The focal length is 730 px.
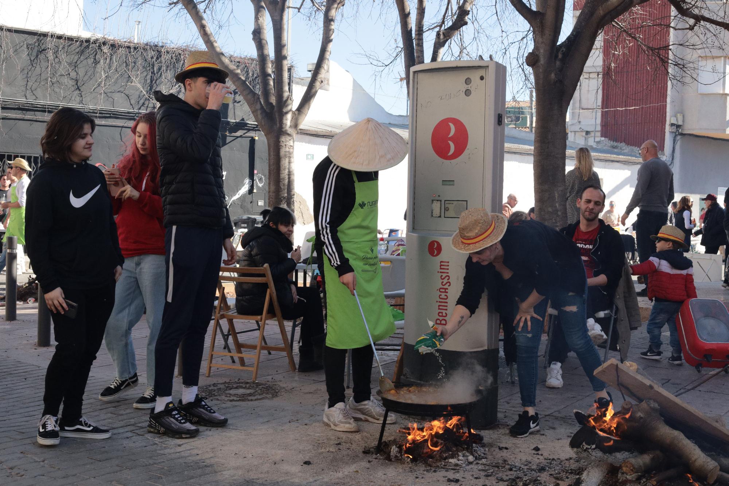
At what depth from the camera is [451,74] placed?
5066 mm

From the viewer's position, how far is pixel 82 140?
442cm

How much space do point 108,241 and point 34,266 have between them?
0.45 metres

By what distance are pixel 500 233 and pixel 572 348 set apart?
133 cm

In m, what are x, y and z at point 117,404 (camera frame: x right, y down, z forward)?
(-1.83, 1.20, 5.38)

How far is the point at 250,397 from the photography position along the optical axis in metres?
5.71

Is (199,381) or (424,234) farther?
(199,381)

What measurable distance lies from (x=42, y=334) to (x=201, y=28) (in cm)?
621

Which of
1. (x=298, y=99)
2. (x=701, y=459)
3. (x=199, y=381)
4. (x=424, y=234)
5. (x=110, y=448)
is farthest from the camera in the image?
(x=298, y=99)

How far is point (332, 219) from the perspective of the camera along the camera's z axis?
4.67 m

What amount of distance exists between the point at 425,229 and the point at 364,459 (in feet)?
5.72

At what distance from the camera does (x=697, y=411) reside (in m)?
3.89

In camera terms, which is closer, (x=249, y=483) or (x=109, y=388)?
(x=249, y=483)

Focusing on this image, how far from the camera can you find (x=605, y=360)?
6.37 metres

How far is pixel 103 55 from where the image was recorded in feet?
66.2

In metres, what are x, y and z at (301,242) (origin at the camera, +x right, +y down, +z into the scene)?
(-1.87, -0.02, 21.50)

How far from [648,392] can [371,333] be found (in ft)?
5.68

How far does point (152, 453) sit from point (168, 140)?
191 centimetres

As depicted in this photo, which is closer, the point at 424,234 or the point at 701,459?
the point at 701,459

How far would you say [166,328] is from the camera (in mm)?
4668

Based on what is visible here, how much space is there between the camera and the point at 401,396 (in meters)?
4.22

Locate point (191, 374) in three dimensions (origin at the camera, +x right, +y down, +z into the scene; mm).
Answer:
(-1152, 876, 4848)

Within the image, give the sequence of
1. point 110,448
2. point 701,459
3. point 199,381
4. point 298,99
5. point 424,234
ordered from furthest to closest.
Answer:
point 298,99 → point 199,381 → point 424,234 → point 110,448 → point 701,459
